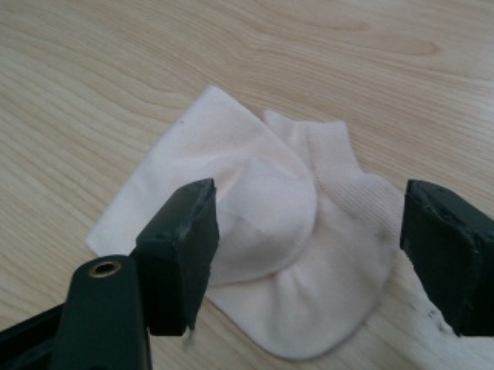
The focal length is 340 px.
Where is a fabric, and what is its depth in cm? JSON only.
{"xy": [297, 295], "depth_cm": 12.1}
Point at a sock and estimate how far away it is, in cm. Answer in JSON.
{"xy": [219, 144], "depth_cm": 14.2}
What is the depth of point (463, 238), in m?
0.07
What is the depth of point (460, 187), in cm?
13.4
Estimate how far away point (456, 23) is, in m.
0.18
